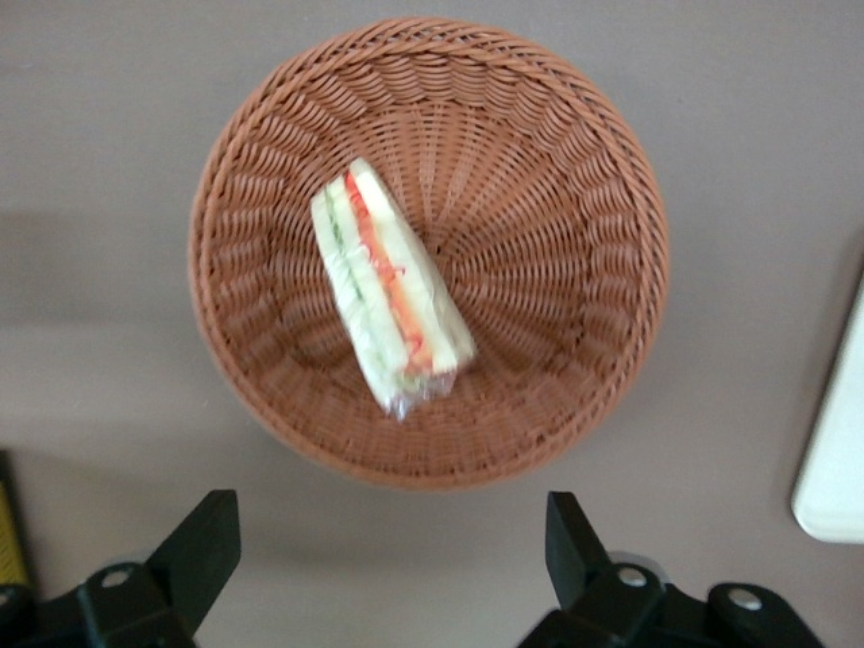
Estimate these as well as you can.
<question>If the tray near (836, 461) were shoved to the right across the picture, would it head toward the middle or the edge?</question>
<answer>the edge</answer>
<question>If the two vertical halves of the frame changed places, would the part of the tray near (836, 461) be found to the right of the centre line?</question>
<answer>no</answer>
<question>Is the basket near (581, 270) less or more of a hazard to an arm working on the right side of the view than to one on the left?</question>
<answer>more</answer>
